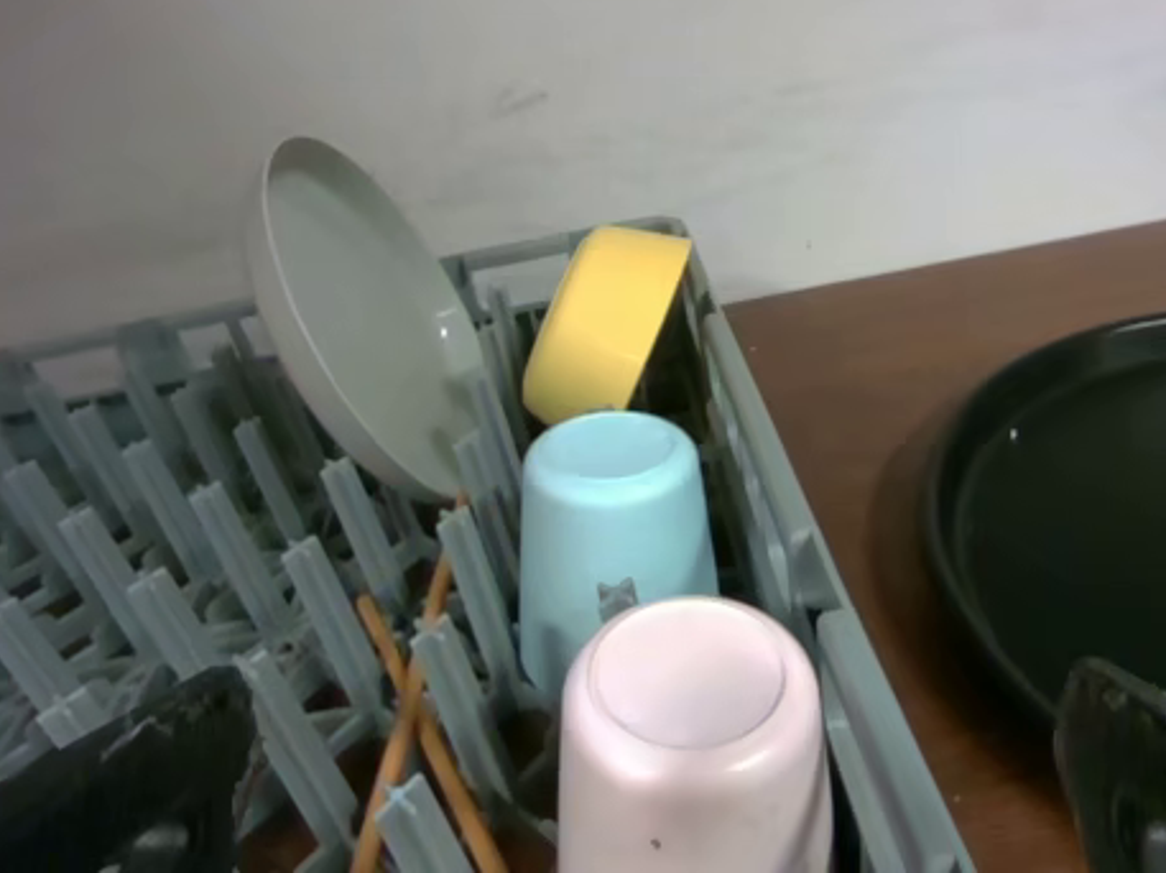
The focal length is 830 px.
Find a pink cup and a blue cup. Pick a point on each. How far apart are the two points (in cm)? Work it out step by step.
Pink cup: pixel (687, 718), depth ≈ 17.4 cm
Blue cup: pixel (611, 529), depth ≈ 24.9 cm
Offset in the image plane ≈ 3.6 cm
Depth offset = 24.9 - 17.4 = 7.5 cm
Distance = sqrt(offset in the image plane^2 + depth offset^2) = sqrt(3.6^2 + 7.5^2) = 8.3 cm
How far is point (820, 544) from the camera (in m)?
0.217
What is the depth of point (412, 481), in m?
0.325
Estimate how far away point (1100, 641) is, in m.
0.295
